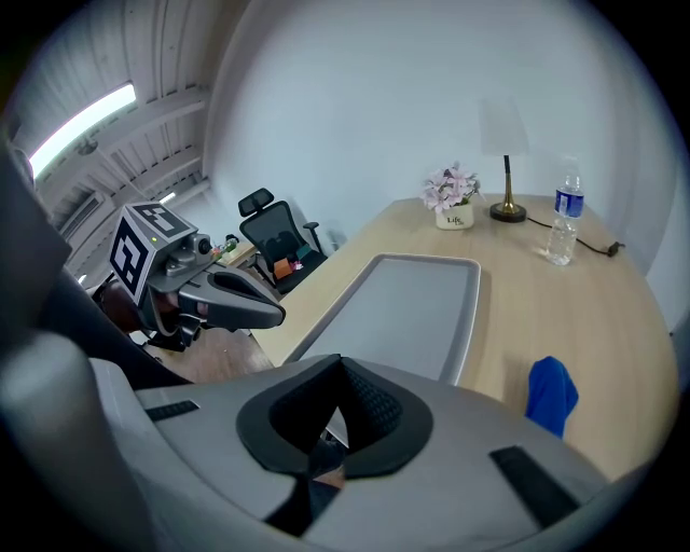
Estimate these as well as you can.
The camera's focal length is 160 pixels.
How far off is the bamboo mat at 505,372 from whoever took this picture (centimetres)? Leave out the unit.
no bamboo mat in this image
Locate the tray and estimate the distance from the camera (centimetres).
415,307, 29 centimeters
